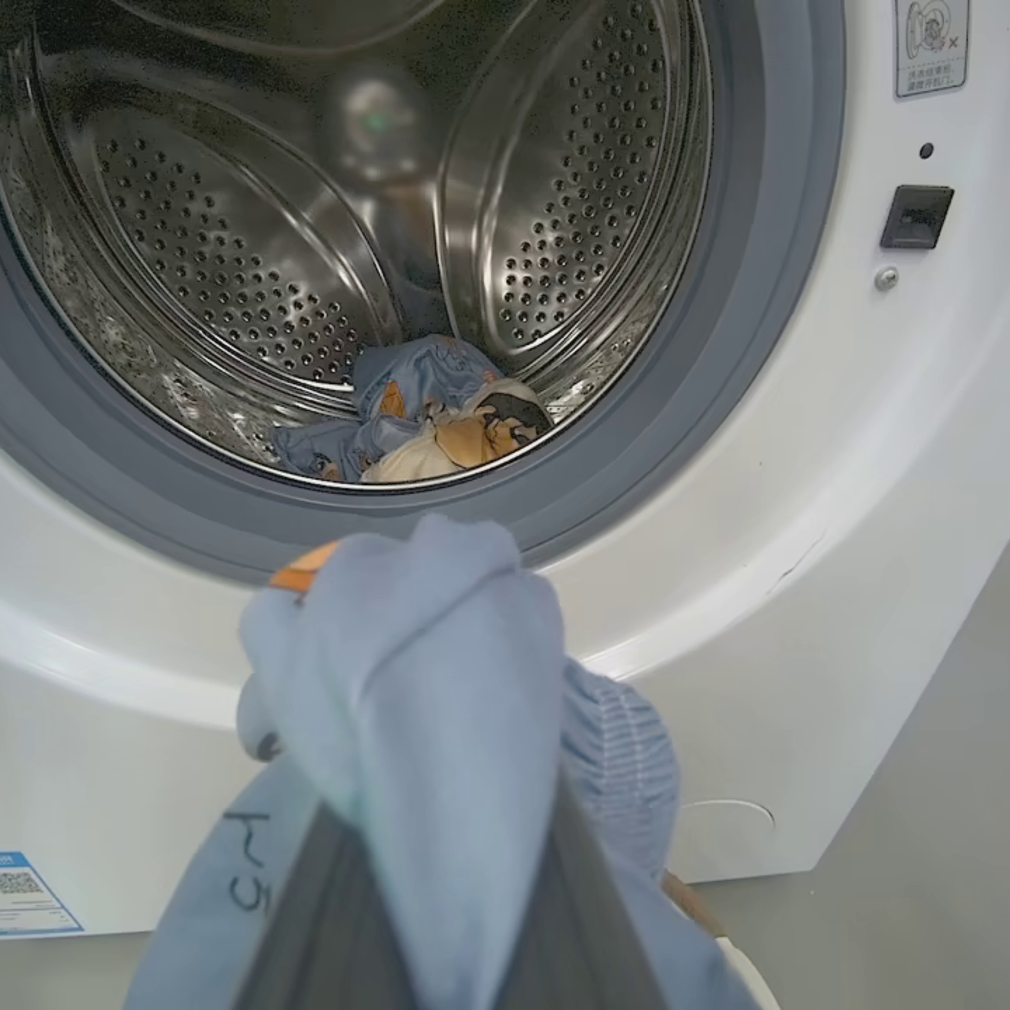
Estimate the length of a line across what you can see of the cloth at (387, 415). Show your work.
True span: about 20.9 cm
Edges: (271, 439), (525, 387)
Apparent span = sqrt((525 - 271)^2 + (439 - 387)^2) = 259 px
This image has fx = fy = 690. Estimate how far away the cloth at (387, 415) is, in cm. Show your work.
Distance = focal length * true span / apparent span = 690 * 20.9 / 259 = 55.7 cm
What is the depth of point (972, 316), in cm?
25.7
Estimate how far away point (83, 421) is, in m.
0.279
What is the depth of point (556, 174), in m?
0.534
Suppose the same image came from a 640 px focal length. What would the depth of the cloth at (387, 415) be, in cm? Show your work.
Distance = focal length * true span / apparent span = 640 * 20.9 / 259 = 51.6 cm
